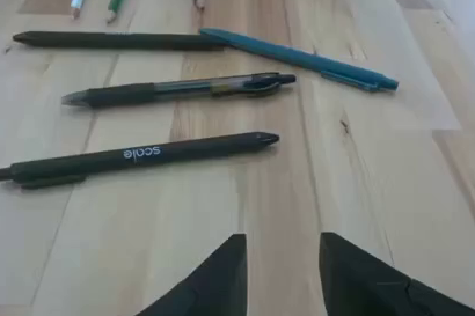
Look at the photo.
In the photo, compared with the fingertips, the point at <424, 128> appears higher.
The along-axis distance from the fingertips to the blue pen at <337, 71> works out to 16 cm.
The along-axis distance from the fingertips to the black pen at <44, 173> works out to 8 cm.
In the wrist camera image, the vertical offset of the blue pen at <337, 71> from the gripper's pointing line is 4 cm up.
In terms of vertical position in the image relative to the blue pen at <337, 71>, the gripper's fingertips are further down.
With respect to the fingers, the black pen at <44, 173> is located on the left.
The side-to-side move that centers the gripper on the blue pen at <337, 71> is 5 cm to the right.
